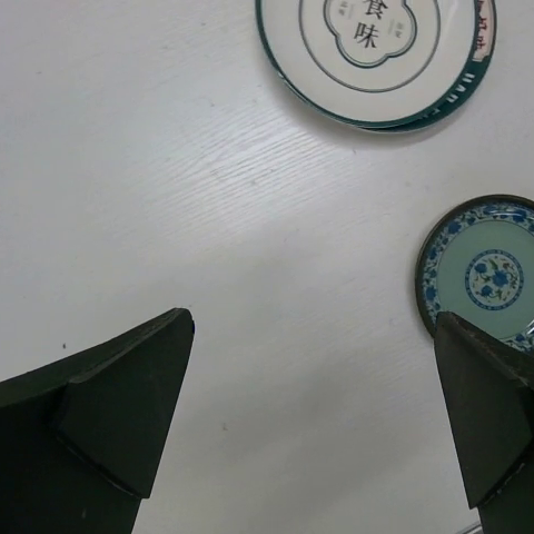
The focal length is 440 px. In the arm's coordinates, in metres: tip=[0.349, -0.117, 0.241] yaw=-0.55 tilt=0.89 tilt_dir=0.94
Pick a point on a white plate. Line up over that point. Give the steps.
White plate: pixel (373, 61)
Going straight down, the gripper lands at: (297, 292)
Gap right in the image ≈ 0.061 m
Gap up in the image ≈ 0.189 m
Image right, in the arm's axes = (cos(yaw), sin(yaw)) = (cos(-0.55), sin(-0.55)) = (0.853, -0.523)
Image up, in the arm's axes = (-sin(yaw), cos(yaw)) = (0.523, 0.853)
Move = gap right × image right + gap up × image up = 0.061 × (0.853, -0.523) + 0.189 × (0.523, 0.853) = (0.151, 0.129) m
Goal = tip + move = (0.349, -0.117) + (0.151, 0.129) = (0.500, 0.012) m
Length of the move = √(0.151² + 0.129²) = 0.199 m
Lined up to begin with (within 0.02 m)? 0.199 ≥ 0.02, so no
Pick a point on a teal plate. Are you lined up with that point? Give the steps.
Teal plate: pixel (498, 264)
Going straight down, the gripper lands at: (297, 292)
Gap right in the image ≈ 0.178 m
Gap up in the image ≈ 0.023 m
Image right, in the arm's axes = (cos(yaw), sin(yaw)) = (cos(-0.55), sin(-0.55)) = (0.853, -0.523)
Image up, in the arm's axes = (-sin(yaw), cos(yaw)) = (0.523, 0.853)
Move = gap right × image right + gap up × image up = 0.178 × (0.853, -0.523) + 0.023 × (0.523, 0.853) = (0.164, -0.073) m
Goal = tip + move = (0.349, -0.117) + (0.164, -0.073) = (0.513, -0.190) m
Length of the move = √(0.164² + (-0.073)²) = 0.180 m
Lined up (within 0.02 m)? 0.180 ≥ 0.02, so no
